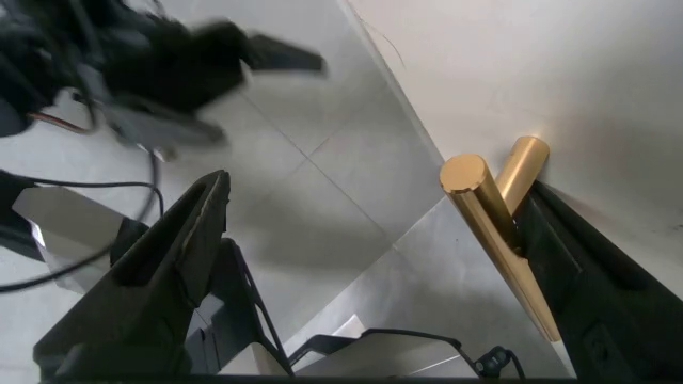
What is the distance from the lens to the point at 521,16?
0.216 m

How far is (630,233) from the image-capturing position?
0.893 ft

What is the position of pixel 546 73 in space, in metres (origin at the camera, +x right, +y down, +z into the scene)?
(0.135, -0.078, 0.230)

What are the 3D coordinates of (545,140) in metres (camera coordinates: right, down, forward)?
(0.167, -0.042, 0.286)

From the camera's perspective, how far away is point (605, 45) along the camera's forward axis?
17.7cm

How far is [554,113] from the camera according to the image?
0.825 feet

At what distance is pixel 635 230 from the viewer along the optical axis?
26.4 centimetres

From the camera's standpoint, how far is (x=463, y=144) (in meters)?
0.467

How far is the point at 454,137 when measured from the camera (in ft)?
1.556

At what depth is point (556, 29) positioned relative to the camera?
198 mm

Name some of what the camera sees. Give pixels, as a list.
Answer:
- handle [502, 230]
